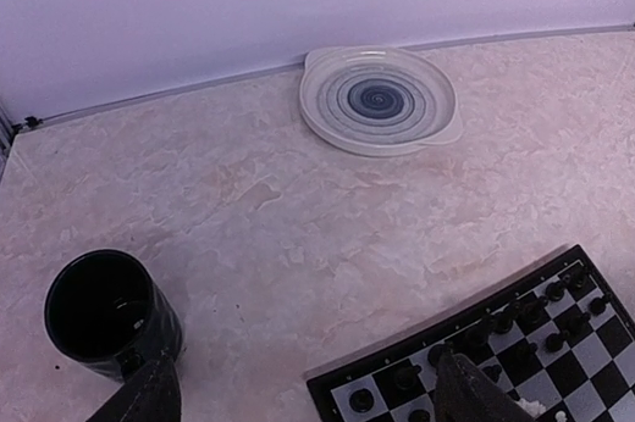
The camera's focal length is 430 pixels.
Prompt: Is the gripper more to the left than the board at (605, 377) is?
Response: yep

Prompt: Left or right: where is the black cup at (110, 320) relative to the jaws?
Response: Confirmed: left.

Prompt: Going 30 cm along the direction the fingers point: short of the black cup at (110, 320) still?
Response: nope

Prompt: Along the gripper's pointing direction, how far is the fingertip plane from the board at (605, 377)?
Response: The board at (605, 377) is 9.8 cm ahead.

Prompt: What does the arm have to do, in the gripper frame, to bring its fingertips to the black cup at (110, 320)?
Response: Go 16.3 cm to the left, 17.5 cm down and 17.7 cm forward.

